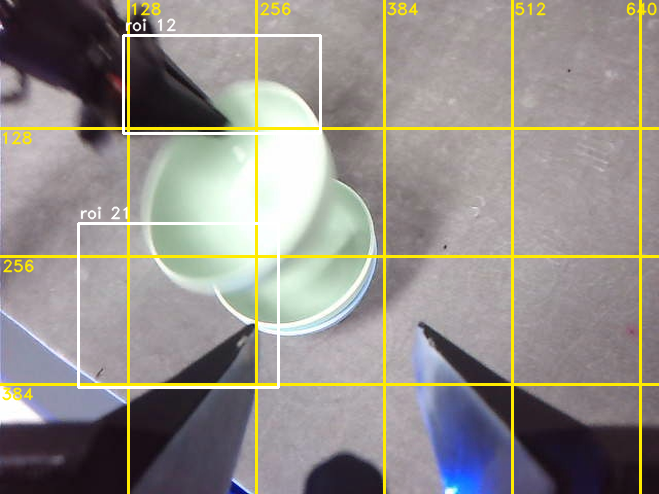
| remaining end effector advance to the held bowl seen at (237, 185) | 0.232 m |
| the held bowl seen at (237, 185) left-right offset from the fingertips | 0.076 m to the left |
